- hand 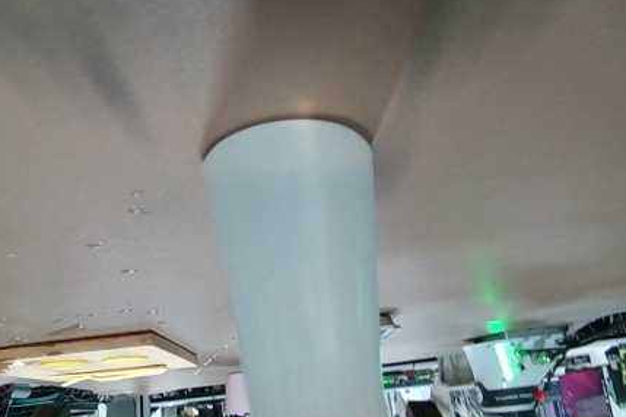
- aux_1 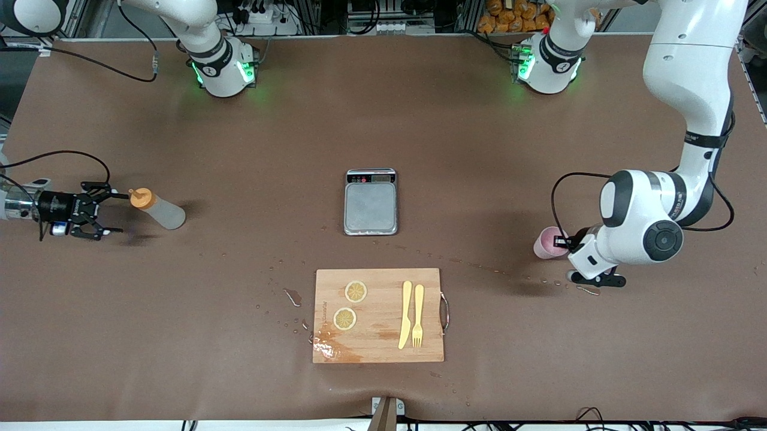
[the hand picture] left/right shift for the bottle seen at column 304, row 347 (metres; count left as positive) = -0.020
